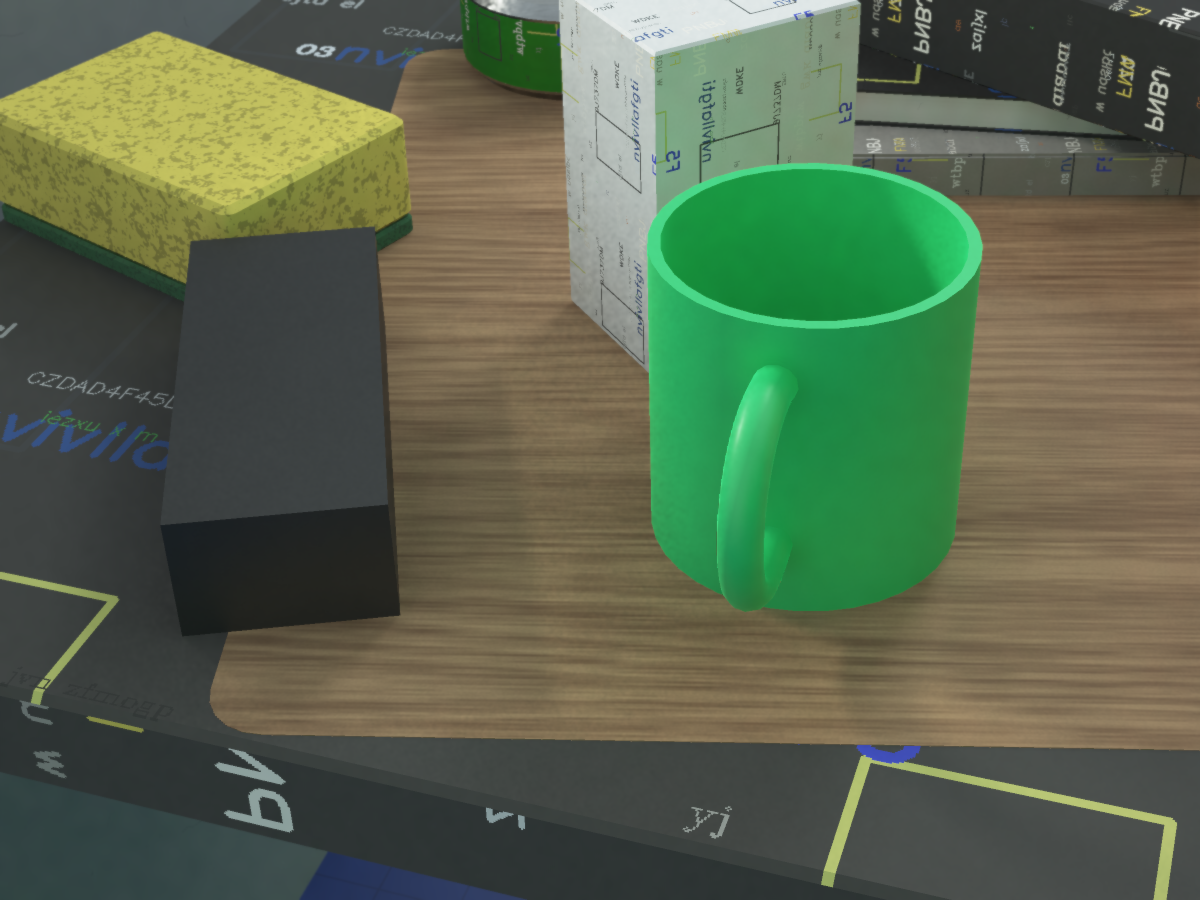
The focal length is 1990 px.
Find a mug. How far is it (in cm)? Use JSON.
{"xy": [809, 380], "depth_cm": 42.6}
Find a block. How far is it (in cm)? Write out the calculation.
Position in the image: (281, 436)
Endpoints: (170, 436), (389, 425)
Size in the image = √((389 − 170)² + (436 − 425)²) = 219 px
Real size ≈ 5.2 cm
Distance from the camera = focal length × real size / size in the image = 1990 × 5.2 / 219 = 47.3 cm
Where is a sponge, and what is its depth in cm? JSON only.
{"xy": [192, 158], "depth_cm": 57.5}
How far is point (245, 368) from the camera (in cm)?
49.5
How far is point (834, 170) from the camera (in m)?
0.476
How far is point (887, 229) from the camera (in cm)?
47.9
